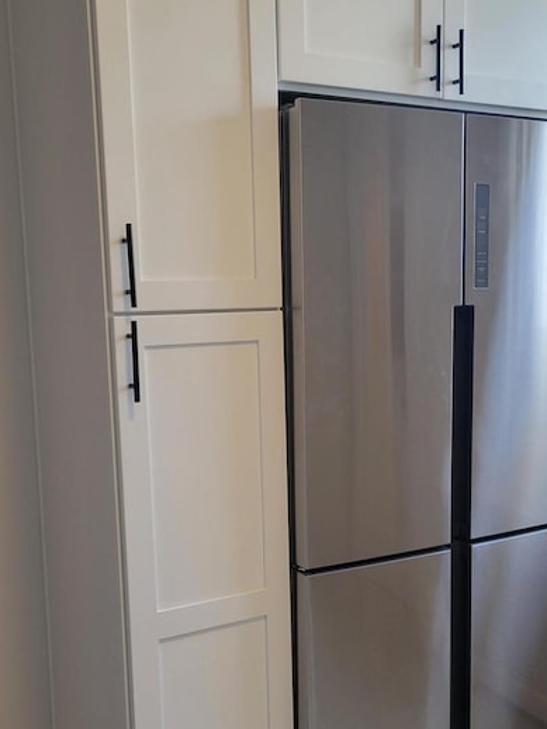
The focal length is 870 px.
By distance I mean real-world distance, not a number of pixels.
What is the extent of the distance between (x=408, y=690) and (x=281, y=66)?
1.39 m

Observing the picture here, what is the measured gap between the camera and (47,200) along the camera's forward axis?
1.95m

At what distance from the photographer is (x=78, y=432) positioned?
6.19ft

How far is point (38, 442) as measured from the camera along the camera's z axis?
86.4 inches

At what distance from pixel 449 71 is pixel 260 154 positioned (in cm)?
51

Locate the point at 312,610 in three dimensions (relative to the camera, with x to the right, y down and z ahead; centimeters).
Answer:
(8, 53, 185)

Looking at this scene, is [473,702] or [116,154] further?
[473,702]

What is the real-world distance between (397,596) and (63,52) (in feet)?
4.37

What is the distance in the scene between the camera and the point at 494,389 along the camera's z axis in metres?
2.01

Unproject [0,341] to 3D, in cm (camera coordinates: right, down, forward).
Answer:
(-66, -5, 215)

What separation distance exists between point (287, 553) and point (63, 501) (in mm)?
551

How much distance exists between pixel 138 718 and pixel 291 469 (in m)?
0.59

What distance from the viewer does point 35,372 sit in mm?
2175

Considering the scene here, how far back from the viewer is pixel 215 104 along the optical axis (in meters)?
1.73

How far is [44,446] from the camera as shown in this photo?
2158 mm

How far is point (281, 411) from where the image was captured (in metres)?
1.83

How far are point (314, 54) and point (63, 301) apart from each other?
736 millimetres

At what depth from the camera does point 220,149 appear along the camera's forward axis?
1.73 m

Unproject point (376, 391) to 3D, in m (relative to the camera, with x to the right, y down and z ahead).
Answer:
(0.22, 0.06, 1.87)

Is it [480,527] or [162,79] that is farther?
[480,527]
